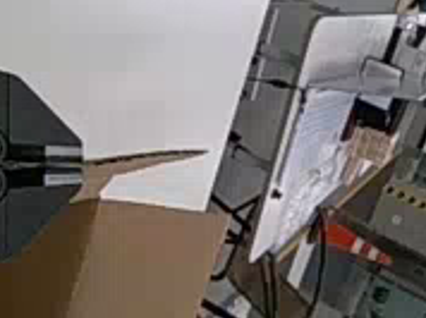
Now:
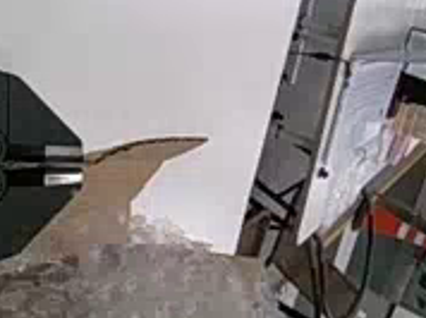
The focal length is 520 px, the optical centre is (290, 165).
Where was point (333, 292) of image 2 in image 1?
[285, 307]
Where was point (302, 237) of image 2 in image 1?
[255, 254]
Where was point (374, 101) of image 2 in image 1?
[328, 126]
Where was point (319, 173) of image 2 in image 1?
[273, 194]
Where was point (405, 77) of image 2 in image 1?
[359, 103]
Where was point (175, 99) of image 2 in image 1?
[134, 137]
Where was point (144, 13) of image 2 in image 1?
[108, 63]
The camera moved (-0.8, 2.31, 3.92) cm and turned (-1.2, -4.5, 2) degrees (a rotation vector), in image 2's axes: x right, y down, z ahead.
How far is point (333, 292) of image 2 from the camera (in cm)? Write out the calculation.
In image 1: (285, 307)
Lens distortion: small
Corrected for the turn = (285, 307) rotated by (1.2, 4.5, -2) degrees = (331, 295)
Disparity in y = 295 − 292 = 3 px, too small to triangulate
Estimated depth ≈ 217.9 cm
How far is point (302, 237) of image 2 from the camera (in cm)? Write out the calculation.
In image 1: (255, 254)
Lens distortion: small
Corrected for the turn = (255, 254) rotated by (1.2, 4.5, -2) degrees = (299, 243)
Disparity in y = 243 − 237 = 6 px, too small to triangulate
Estimated depth ≈ 121.6 cm
